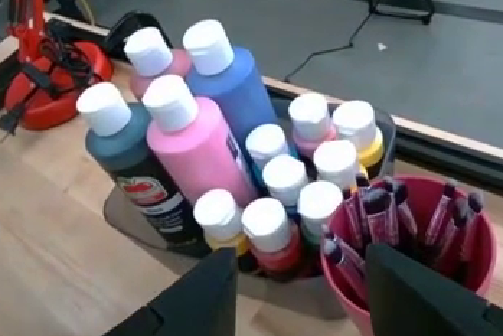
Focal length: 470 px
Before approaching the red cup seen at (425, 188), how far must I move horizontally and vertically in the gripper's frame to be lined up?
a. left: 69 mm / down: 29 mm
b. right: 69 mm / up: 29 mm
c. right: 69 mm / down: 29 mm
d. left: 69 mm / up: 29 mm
c
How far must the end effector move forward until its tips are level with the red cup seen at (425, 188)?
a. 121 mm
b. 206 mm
a
